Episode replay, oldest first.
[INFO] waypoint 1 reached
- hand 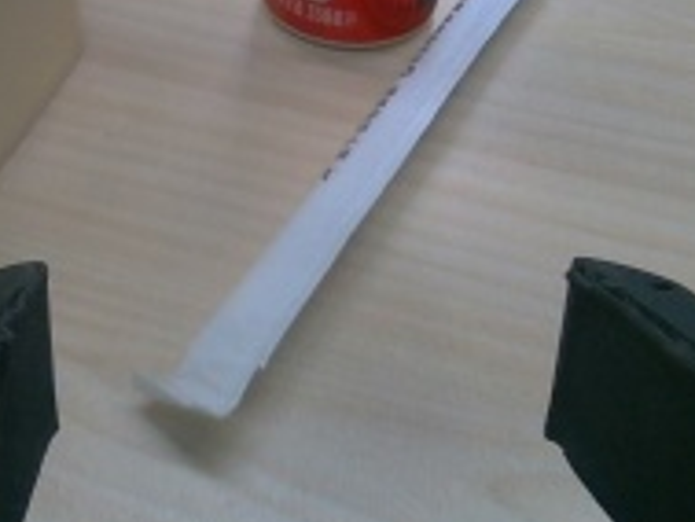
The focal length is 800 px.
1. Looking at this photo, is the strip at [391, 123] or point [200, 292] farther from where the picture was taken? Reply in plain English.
The strip at [391, 123] is further.
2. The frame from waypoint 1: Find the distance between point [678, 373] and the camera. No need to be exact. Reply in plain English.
The camera is 8cm from point [678, 373].
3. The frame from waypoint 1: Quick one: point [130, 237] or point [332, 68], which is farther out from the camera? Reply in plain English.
Probably point [332, 68].
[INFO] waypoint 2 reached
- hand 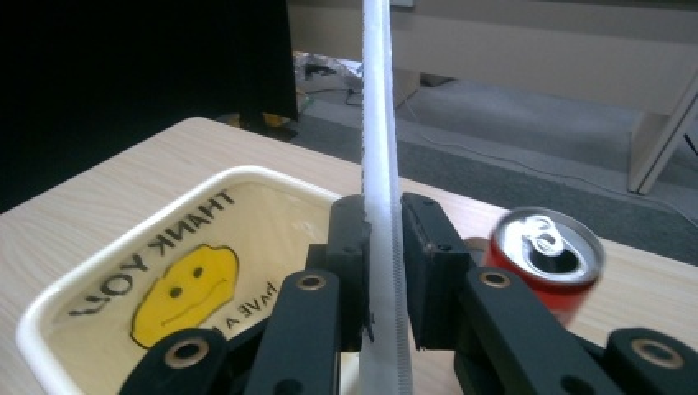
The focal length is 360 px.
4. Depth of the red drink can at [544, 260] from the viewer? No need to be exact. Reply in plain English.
Approximately 18cm.
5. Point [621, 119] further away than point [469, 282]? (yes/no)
yes
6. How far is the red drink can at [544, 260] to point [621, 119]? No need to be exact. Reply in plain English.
About 216cm apart.
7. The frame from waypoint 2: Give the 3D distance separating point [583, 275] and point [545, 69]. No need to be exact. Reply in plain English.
Estimated: 145cm.
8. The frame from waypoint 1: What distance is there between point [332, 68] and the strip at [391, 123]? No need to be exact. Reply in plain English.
That's roughly 3cm.
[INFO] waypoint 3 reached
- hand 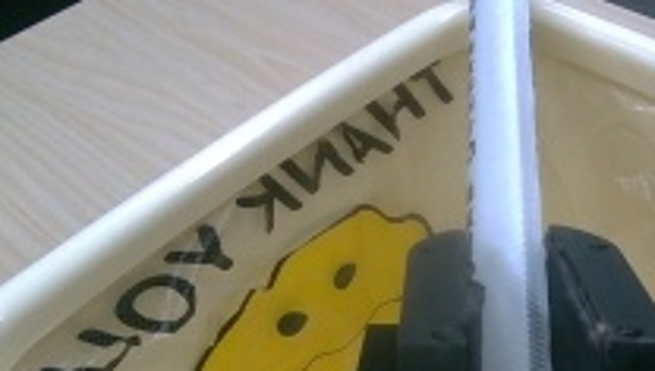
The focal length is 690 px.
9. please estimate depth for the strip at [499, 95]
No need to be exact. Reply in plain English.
Approximately 12cm.
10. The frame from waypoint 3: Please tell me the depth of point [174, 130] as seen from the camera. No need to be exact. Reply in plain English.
About 40cm from the camera.
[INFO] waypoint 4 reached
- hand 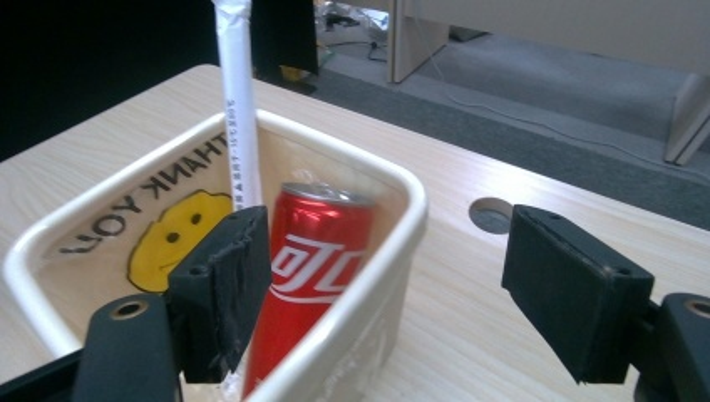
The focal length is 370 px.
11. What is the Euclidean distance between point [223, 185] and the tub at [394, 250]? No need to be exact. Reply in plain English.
Roughly 16cm in a straight line.
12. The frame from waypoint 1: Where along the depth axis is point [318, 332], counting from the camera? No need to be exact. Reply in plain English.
Approximately 19cm.
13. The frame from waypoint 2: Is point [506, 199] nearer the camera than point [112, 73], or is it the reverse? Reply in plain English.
point [112, 73]
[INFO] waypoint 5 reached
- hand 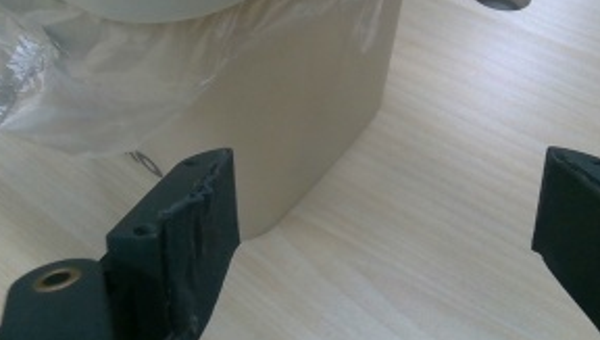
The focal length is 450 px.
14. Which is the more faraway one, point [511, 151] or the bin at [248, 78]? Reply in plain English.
Point [511, 151], it's more distant.
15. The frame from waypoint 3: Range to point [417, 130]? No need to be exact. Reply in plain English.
Its depth is about 18cm.
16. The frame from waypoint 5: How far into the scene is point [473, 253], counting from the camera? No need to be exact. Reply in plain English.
That's 22cm.
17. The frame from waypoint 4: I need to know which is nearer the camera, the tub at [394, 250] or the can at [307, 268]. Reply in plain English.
It's the tub.
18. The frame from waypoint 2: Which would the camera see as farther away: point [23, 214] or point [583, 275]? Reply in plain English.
Point [23, 214] is the farther one.
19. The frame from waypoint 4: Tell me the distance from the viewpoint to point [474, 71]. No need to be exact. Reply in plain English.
I'd say 187cm.
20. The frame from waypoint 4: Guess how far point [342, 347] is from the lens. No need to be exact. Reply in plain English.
I'd estimate 14cm.
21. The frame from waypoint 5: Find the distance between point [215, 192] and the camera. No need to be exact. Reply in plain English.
The camera is 9cm from point [215, 192].
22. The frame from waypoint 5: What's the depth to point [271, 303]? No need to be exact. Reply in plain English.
It's about 21cm away.
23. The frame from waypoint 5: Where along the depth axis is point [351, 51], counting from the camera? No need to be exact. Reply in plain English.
19cm, roughly.
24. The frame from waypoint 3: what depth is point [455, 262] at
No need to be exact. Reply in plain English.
Its depth is about 9cm.
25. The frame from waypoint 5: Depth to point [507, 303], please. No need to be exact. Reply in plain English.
20cm.
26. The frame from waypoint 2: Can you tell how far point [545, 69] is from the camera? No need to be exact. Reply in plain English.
Close to 136cm.
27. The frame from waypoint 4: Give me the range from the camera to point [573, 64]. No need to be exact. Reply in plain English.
188cm or so.
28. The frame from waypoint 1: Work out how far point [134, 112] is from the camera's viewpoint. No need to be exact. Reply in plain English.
Around 22cm.
